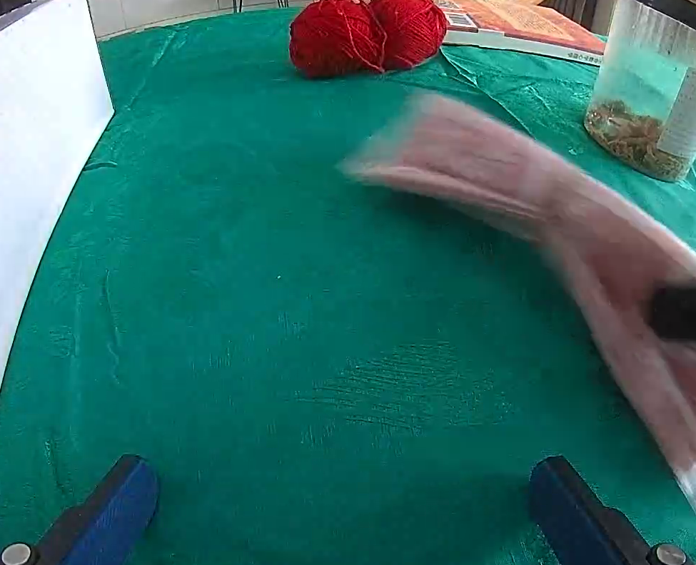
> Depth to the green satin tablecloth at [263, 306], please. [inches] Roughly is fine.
6 in.
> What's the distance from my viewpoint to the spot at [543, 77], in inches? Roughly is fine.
12 in.
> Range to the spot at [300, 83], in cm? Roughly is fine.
27 cm.
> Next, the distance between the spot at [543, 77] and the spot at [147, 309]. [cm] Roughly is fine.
34 cm.
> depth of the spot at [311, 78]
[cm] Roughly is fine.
28 cm.
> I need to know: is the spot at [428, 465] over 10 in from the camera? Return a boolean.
False
